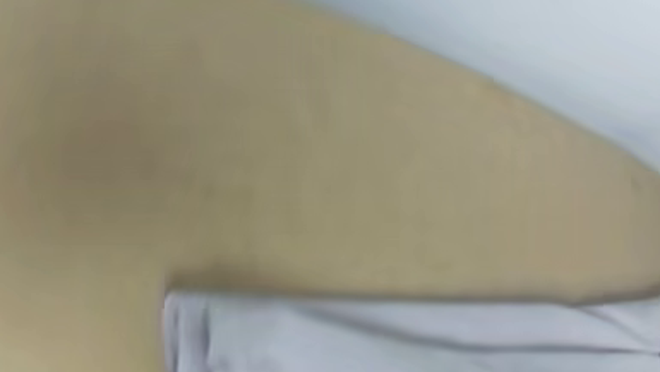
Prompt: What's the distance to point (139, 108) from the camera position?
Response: 25.3 cm

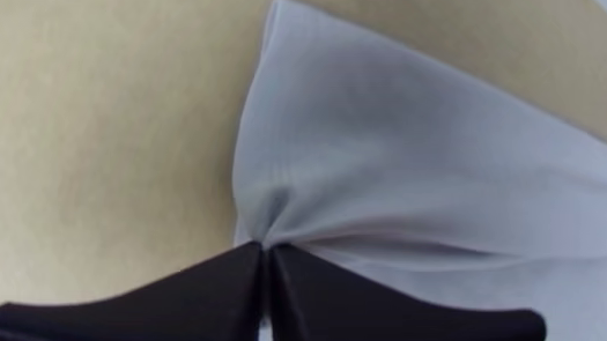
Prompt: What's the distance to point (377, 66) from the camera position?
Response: 17.8 cm

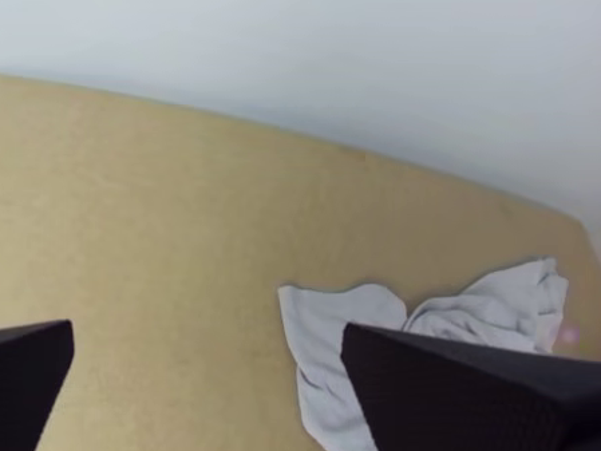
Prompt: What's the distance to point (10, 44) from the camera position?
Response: 43.7 cm

